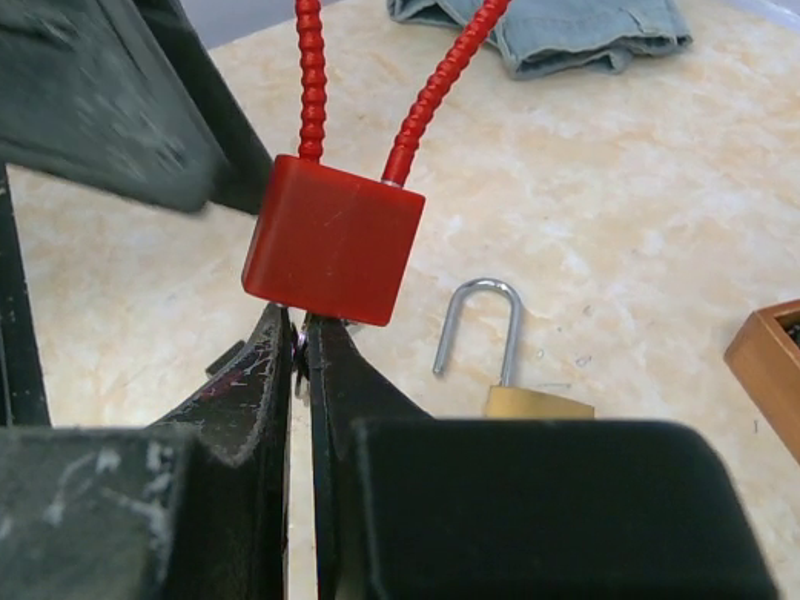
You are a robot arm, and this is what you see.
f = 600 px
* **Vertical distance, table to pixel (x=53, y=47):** 29.2 cm
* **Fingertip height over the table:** 21.6 cm
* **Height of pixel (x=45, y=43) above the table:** 29.3 cm
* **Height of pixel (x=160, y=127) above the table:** 28.0 cm
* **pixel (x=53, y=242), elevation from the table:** 0.0 cm
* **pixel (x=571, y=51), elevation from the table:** 3.1 cm
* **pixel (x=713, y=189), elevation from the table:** 0.0 cm
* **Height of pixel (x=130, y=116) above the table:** 28.3 cm
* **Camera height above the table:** 33.8 cm
